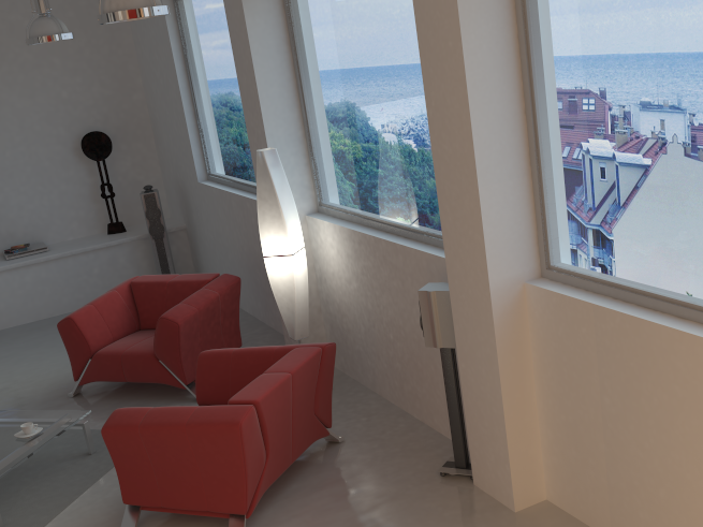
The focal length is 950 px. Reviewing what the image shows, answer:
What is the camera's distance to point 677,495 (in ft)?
13.0

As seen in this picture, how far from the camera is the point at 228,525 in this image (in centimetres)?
520

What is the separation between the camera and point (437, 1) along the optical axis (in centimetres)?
439

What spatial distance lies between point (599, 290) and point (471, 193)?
2.46 feet

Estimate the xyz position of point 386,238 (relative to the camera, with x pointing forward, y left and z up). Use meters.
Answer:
(5.99, -0.22, 0.15)

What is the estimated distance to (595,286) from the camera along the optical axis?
14.1 ft

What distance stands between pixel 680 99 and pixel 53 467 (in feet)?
15.2

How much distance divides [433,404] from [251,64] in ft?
8.98

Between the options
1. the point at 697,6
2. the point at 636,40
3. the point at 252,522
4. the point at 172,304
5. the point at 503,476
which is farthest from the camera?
the point at 172,304

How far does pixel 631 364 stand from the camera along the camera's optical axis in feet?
13.2

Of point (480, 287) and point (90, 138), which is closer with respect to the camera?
point (480, 287)

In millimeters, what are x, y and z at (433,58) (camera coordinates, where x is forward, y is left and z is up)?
(4537, -387, 969)

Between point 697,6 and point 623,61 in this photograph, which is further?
point 623,61

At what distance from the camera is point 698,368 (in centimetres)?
366

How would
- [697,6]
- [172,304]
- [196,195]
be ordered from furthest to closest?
[196,195] > [172,304] > [697,6]

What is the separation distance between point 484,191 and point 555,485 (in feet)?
5.19

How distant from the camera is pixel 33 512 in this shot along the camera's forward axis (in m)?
5.71

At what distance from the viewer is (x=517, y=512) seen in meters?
4.86

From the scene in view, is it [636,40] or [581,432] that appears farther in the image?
[581,432]

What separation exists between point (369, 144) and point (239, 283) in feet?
6.74

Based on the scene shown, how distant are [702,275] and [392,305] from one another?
2.66 metres

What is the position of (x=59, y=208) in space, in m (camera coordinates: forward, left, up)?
(10.56, 3.19, 0.60)

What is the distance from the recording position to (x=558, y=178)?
14.5 feet
